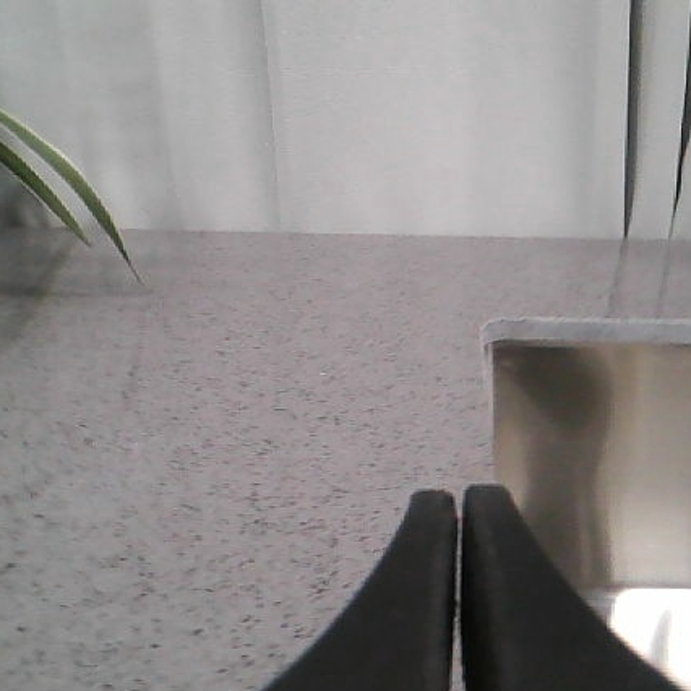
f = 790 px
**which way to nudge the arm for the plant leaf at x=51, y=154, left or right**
Left

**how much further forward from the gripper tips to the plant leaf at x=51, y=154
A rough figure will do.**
14 inches

